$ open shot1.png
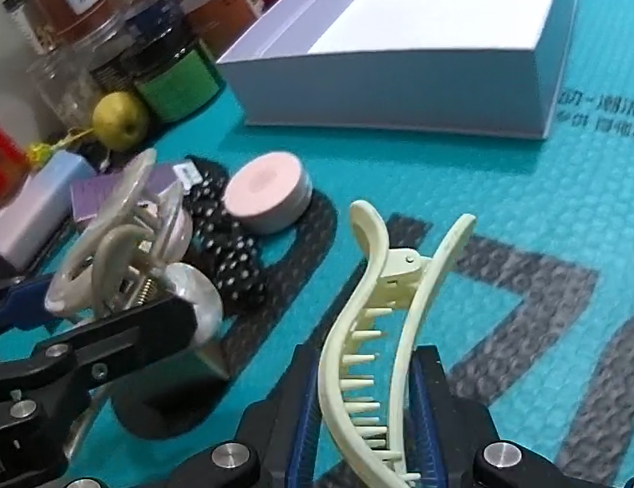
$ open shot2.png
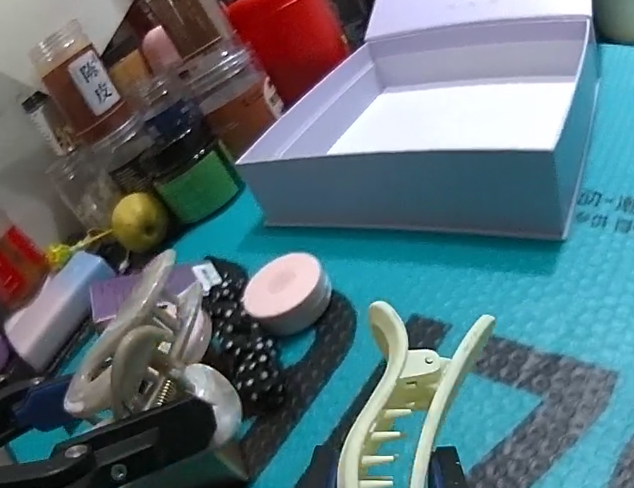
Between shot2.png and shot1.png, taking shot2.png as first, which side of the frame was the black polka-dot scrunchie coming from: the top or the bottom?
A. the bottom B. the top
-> A
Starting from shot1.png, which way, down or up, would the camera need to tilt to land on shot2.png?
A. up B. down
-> A
